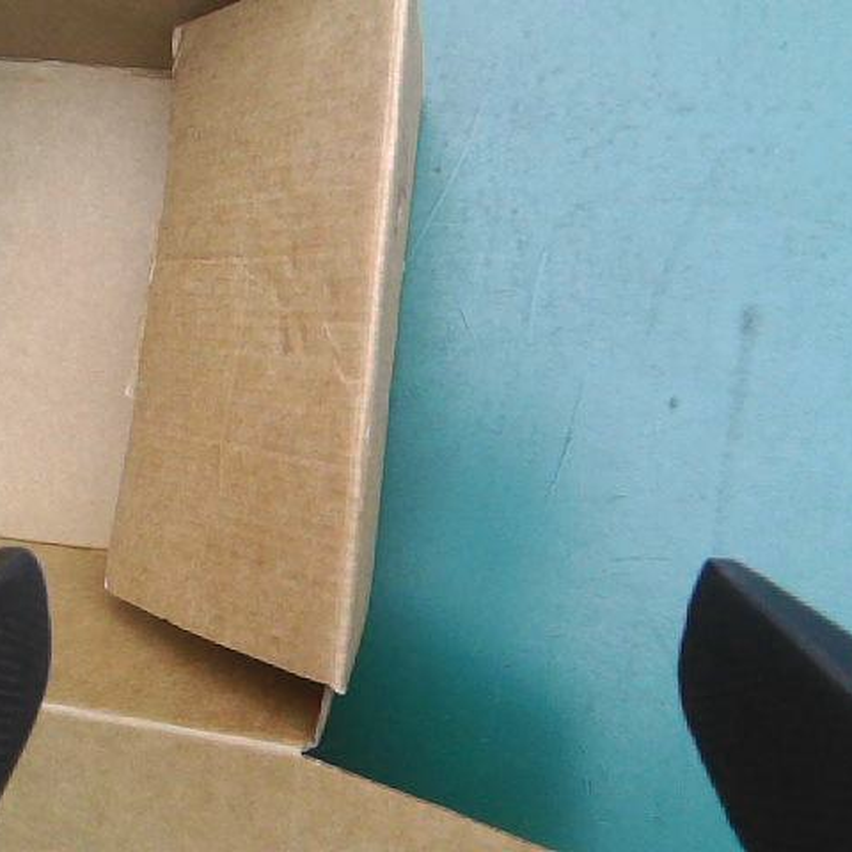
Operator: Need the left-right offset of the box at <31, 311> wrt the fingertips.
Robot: 12.2 cm to the left, roughly.
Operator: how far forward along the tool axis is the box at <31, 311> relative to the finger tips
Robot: I'd say 20.9 cm.
